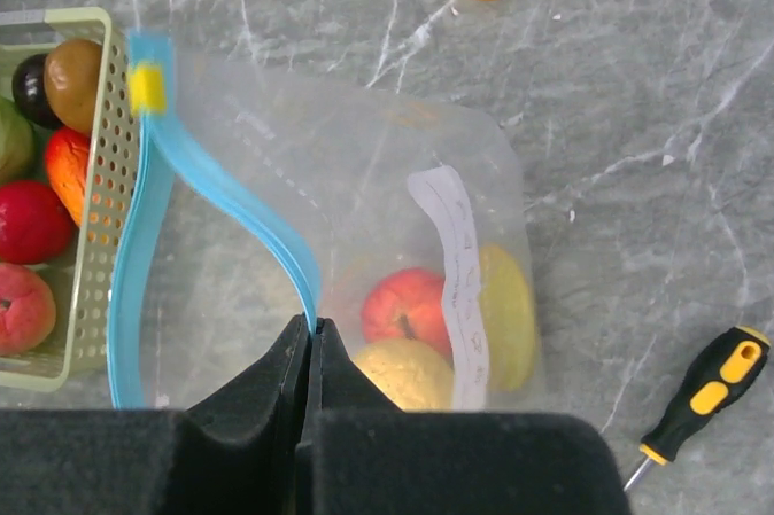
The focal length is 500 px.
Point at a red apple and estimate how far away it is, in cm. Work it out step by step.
Position in the image: (23, 221)
Endpoints: (3, 186), (41, 262)
Size in pixels = √((41 - 3)² + (262 - 186)²) = 85 px
Physical size ≈ 6.9 cm
Depth = focal length × physical size / size in pixels = 500 × 6.9 / 85 = 40.6 cm
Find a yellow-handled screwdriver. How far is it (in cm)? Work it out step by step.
Position in the image: (726, 367)
Endpoints: (642, 452), (761, 334)
Size in pixels = √((761 - 642)² + (452 - 334)²) = 168 px
Physical size ≈ 10.4 cm
Depth = focal length × physical size / size in pixels = 500 × 10.4 / 168 = 31.0 cm
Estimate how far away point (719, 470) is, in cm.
32.7
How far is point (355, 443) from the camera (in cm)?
3.2
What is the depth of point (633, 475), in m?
0.34
